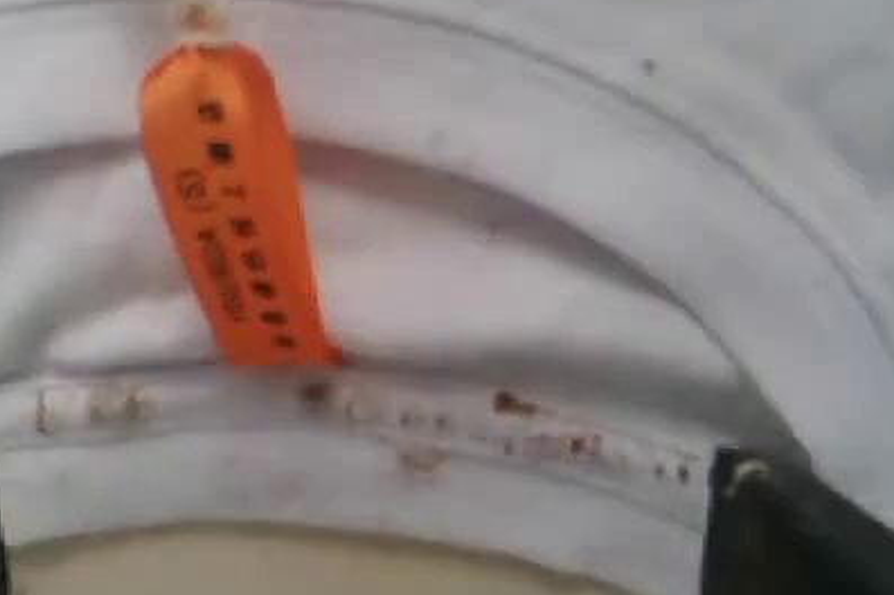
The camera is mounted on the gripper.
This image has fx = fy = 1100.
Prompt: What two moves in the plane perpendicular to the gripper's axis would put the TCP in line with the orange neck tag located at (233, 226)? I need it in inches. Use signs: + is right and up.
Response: -0.6, 1.0

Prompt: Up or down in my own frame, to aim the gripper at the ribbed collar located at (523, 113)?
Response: up

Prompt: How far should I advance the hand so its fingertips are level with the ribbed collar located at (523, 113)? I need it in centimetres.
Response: 4.0

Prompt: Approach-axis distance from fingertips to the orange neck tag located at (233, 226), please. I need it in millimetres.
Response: 28

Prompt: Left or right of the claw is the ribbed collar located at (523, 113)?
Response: right

